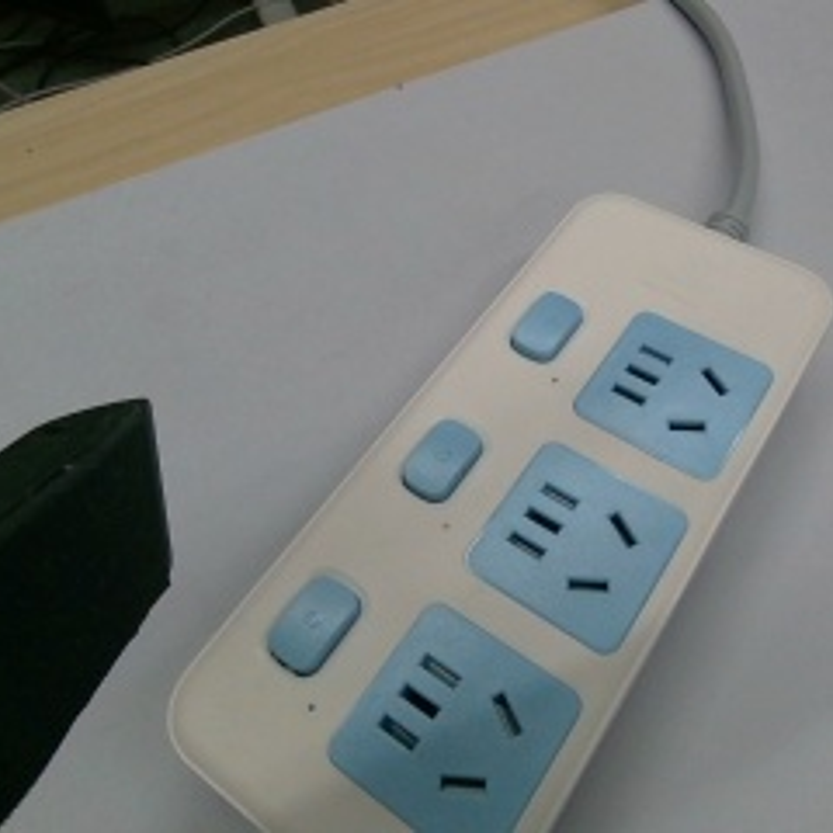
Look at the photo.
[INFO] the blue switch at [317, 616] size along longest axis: 2 cm.
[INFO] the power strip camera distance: 13 cm.
